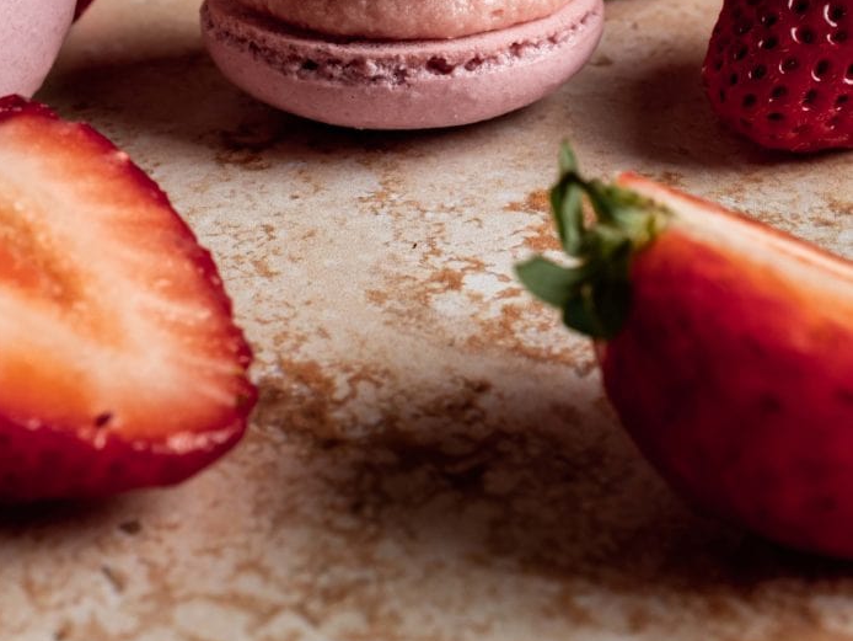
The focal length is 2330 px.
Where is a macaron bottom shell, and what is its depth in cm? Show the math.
Pixel: (400, 67)
Endpoints: (218, 67), (583, 64)
Size in pixels = √((583 - 218)² + (67 - 64)²) = 365 px
Physical size ≈ 4.0 cm
Distance = focal length × physical size / size in pixels = 2330 × 4.0 / 365 = 25.5 cm
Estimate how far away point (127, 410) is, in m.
0.20
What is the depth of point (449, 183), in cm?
25.1
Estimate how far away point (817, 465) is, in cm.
18.9
